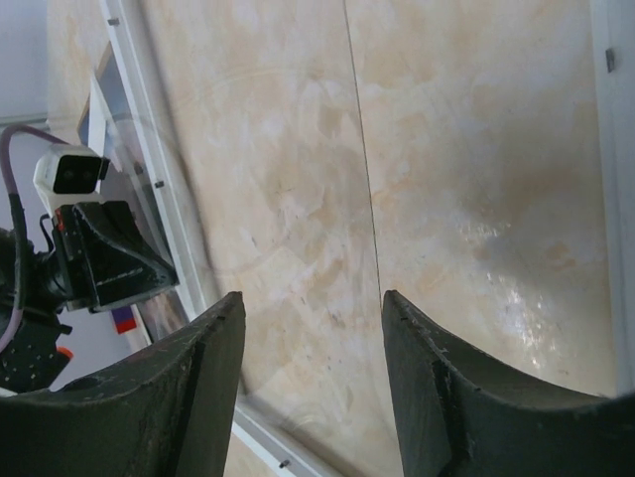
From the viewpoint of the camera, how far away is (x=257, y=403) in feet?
1.224

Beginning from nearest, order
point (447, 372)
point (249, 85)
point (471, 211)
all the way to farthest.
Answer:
1. point (447, 372)
2. point (471, 211)
3. point (249, 85)

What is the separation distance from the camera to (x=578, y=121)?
0.112m

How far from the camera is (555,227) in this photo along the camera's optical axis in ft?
0.410

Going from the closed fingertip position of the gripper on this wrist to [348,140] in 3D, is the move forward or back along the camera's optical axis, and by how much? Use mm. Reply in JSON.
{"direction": "forward", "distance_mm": 37}

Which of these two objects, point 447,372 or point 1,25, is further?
point 1,25

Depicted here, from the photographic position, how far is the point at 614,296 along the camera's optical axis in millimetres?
117

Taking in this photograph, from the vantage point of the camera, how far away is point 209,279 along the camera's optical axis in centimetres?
36.9

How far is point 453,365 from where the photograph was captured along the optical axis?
84mm

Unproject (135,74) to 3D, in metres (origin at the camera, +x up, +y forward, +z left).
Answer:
(0.124, 0.324, 0.137)

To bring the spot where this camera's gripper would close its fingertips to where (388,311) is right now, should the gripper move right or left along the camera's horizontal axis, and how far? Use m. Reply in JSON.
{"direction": "right", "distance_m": 0.024}

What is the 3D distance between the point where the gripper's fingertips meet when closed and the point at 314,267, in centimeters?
8.9

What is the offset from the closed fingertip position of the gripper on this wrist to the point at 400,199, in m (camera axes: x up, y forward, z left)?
(0.037, 0.023, -0.035)

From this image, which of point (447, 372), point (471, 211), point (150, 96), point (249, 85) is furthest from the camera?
point (150, 96)

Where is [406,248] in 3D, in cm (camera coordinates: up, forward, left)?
(-0.4, 17.6, -3.7)

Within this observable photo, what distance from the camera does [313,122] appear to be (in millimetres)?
201

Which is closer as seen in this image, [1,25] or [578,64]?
[578,64]

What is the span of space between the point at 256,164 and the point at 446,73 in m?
0.139

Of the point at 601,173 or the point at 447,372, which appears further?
the point at 601,173

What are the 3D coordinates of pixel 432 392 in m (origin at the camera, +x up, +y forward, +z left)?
(-0.030, 0.084, -0.023)

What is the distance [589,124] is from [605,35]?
21 millimetres

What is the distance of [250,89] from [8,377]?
0.392 metres

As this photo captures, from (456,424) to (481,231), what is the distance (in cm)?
9.0

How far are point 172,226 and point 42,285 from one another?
0.183 metres

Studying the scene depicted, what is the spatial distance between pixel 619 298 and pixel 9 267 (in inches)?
18.27

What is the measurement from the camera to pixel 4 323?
429 millimetres

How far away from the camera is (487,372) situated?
0.264 ft
